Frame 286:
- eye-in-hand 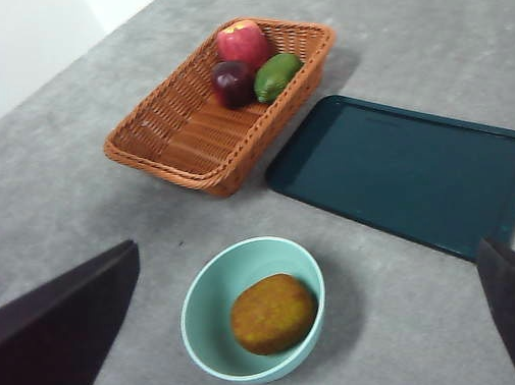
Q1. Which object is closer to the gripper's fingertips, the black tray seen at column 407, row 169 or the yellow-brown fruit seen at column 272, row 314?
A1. The yellow-brown fruit.

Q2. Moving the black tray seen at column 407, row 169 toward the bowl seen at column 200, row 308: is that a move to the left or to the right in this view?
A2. Left.

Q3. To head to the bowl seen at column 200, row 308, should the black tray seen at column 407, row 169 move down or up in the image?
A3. Down.

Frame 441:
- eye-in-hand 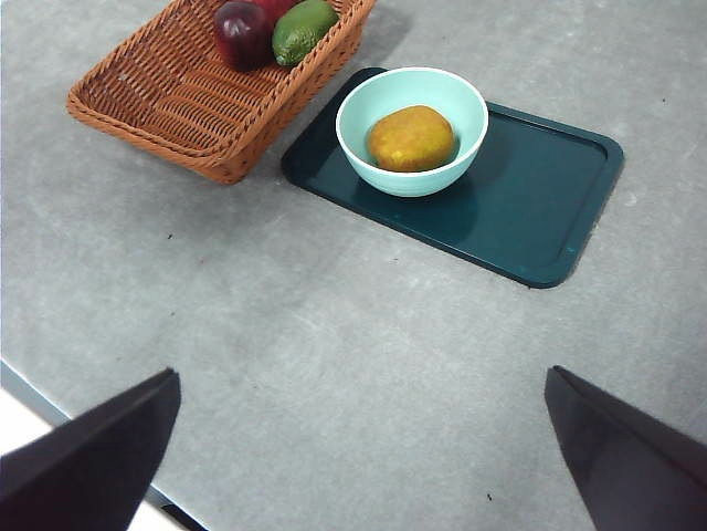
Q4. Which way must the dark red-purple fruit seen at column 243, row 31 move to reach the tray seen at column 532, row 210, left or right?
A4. Right.

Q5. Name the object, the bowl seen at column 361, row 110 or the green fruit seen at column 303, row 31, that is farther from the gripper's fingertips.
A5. The green fruit.

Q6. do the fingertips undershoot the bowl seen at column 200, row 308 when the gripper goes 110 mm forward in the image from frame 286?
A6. Yes.

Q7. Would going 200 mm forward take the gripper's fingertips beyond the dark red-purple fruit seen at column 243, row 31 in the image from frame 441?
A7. No.

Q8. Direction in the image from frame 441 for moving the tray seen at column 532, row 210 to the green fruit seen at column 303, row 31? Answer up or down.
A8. Up.

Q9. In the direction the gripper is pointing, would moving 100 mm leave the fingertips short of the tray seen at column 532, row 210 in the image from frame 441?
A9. Yes.

